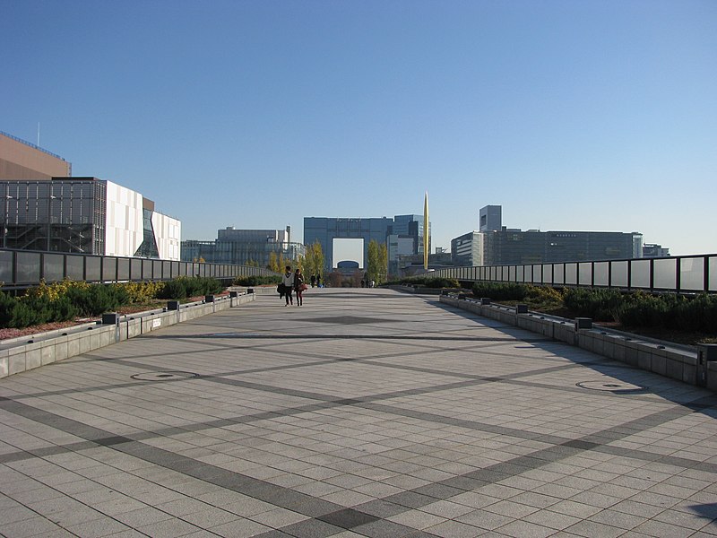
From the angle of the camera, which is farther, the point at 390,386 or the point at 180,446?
the point at 390,386

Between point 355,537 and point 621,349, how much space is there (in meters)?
9.33

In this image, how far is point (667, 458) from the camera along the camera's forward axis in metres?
5.83

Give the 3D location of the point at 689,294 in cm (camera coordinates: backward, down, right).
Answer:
(-1645, 64, 833)

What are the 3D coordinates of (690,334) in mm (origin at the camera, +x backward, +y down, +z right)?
(-12719, 1264, 6459)

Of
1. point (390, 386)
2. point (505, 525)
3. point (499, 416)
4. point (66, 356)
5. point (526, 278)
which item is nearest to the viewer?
point (505, 525)

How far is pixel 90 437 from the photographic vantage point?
21.1 feet

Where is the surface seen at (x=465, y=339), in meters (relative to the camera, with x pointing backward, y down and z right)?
(-15.87, 1.71, 2.60)

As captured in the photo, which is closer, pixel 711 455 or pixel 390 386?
pixel 711 455

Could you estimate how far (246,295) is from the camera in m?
31.8

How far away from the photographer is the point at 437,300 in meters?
36.1

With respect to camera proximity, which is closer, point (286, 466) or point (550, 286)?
point (286, 466)

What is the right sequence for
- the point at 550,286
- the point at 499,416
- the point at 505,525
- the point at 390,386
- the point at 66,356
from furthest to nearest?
the point at 550,286 → the point at 66,356 → the point at 390,386 → the point at 499,416 → the point at 505,525

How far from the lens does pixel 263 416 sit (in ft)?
24.4

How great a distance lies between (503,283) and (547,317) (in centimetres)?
1540

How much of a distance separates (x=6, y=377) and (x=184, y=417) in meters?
3.91

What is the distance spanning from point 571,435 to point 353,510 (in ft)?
10.00

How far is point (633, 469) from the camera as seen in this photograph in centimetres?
552

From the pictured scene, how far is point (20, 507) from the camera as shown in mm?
4504

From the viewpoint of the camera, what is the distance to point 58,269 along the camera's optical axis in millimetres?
19422

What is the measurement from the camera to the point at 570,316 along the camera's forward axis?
18.9 meters

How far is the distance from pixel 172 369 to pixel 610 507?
25.6 feet

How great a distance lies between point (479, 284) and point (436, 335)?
19.9 meters
